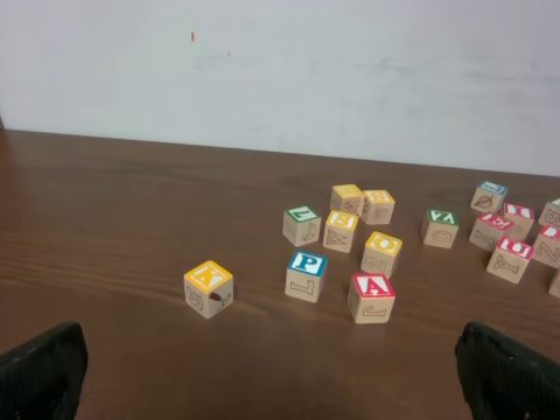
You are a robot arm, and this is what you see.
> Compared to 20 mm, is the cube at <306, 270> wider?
Yes
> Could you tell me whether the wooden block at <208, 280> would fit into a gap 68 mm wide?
Yes
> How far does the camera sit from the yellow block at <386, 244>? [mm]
Approximately 361 mm.
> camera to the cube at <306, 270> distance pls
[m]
It's 0.325 m away.
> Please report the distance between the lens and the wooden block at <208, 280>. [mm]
308 mm or so.
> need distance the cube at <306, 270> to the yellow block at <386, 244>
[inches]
The distance is about 3.5 in.
